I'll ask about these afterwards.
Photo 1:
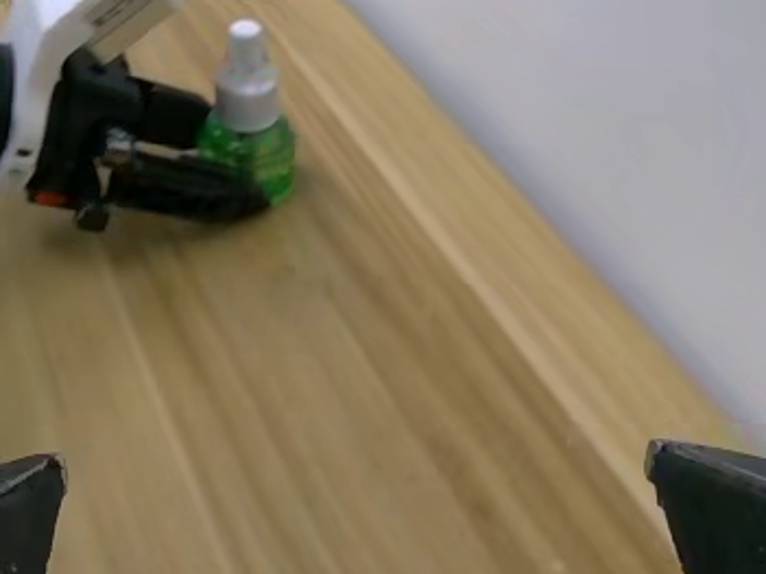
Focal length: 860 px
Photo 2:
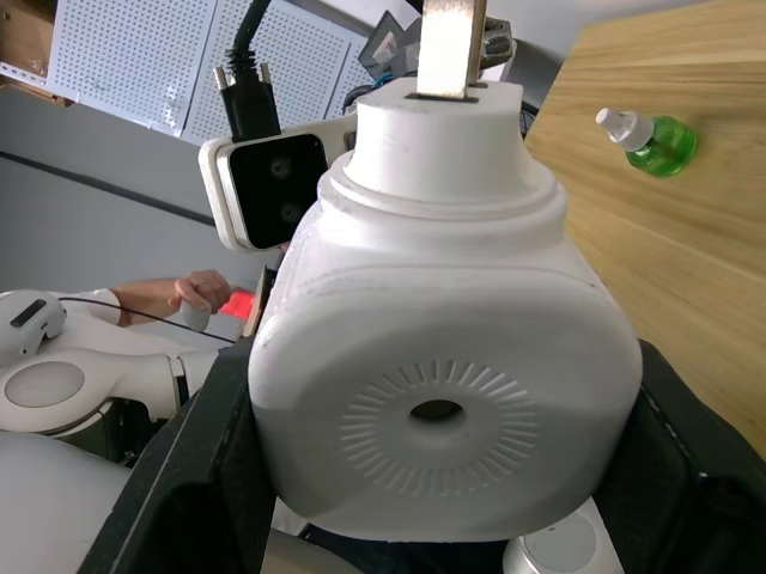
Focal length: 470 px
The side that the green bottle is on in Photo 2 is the right.
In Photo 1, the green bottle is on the left.
